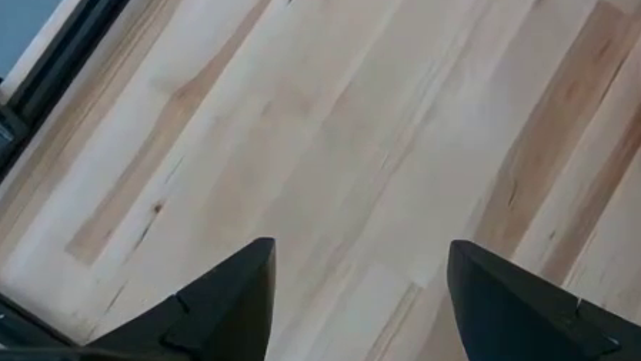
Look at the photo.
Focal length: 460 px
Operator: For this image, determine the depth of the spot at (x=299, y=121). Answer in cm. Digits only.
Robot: 36.5
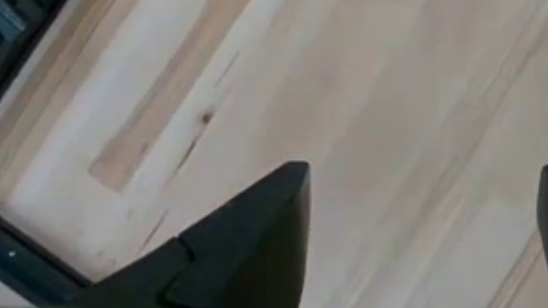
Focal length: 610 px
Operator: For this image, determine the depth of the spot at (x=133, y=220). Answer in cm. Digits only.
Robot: 38.4
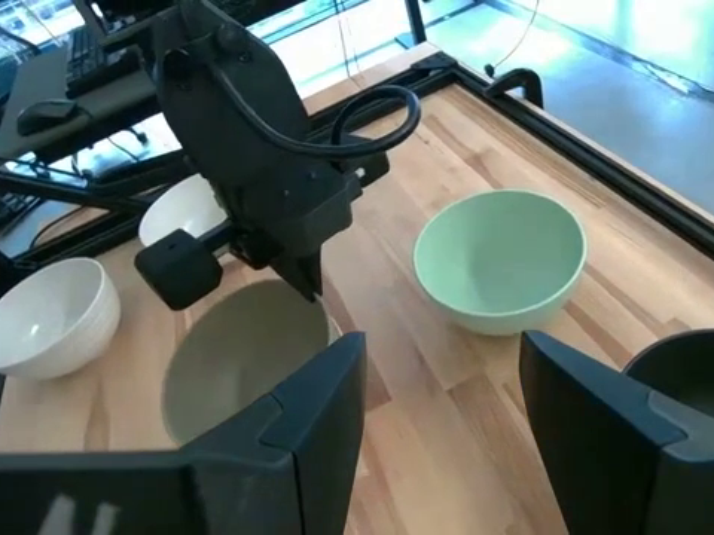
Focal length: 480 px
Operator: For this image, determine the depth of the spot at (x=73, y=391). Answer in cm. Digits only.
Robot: 57.5
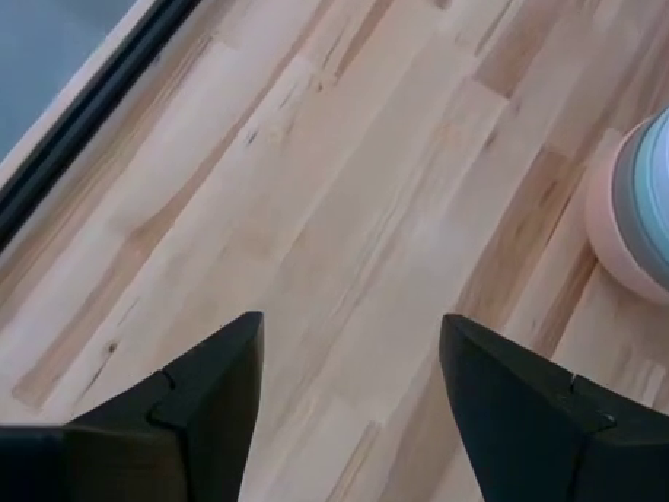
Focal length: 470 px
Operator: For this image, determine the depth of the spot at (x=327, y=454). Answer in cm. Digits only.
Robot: 35.0
